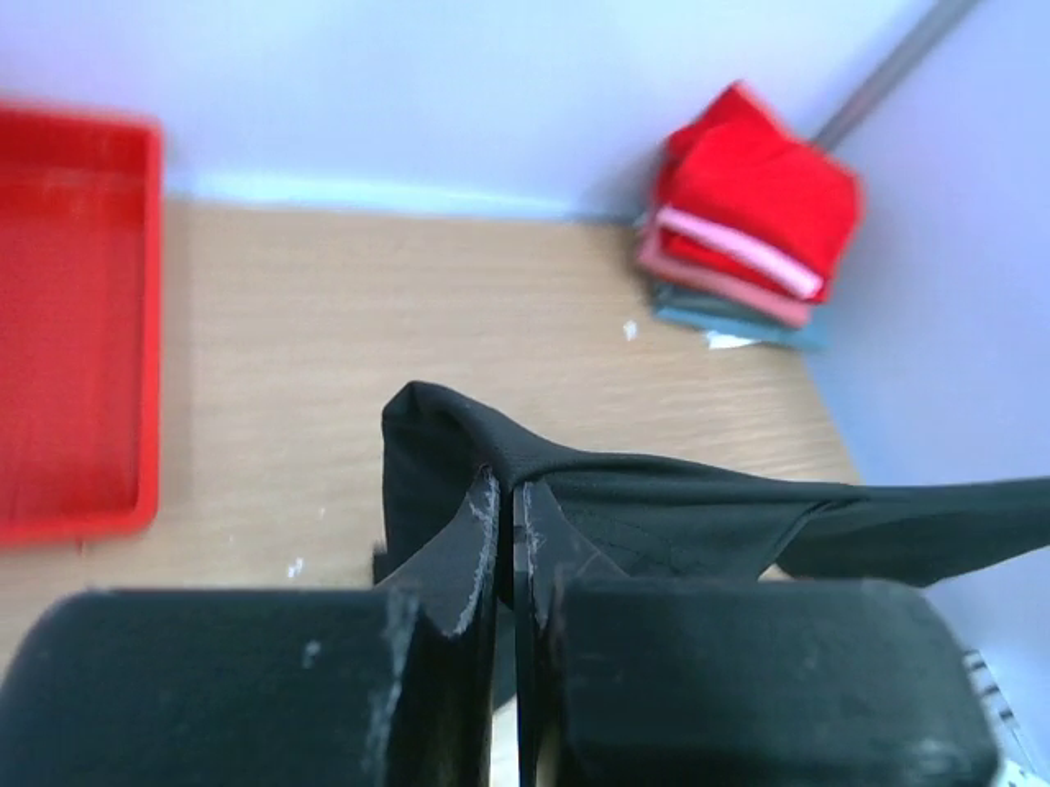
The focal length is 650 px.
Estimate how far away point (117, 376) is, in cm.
59.3
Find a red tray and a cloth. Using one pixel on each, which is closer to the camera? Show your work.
Red tray: pixel (77, 172), depth ~ 66.6 cm
Cloth: pixel (789, 310), depth ~ 87.9 cm
Comparison: 66.6 < 87.9
Answer: red tray
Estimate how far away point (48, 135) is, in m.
0.630
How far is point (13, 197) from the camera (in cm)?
63.8
